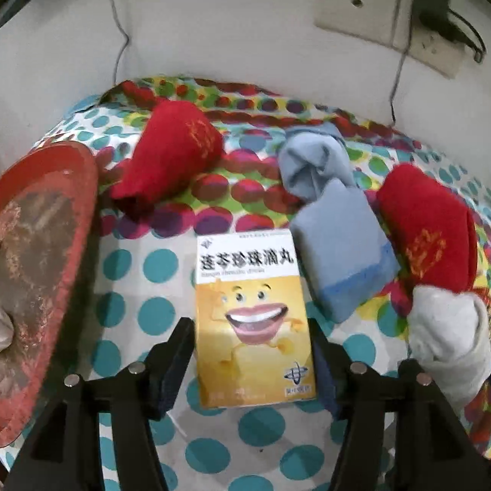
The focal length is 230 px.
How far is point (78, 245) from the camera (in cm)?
11.0
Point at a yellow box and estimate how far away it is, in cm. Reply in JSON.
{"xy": [254, 358], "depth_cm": 9.2}
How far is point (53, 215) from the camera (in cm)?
17.1
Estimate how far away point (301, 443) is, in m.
0.095
